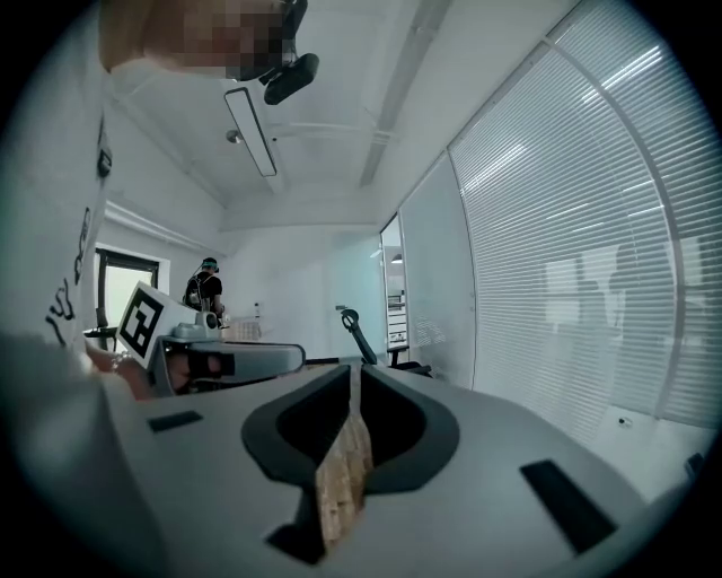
Pixel (x=424, y=209) appears at a camera distance of 162 cm.
Pixel (x=332, y=156) appears at a camera distance of 243 cm.
Pixel (x=343, y=333) appears at a camera distance of 286 cm.
Pixel (x=494, y=272) appears at a camera distance of 89 cm.
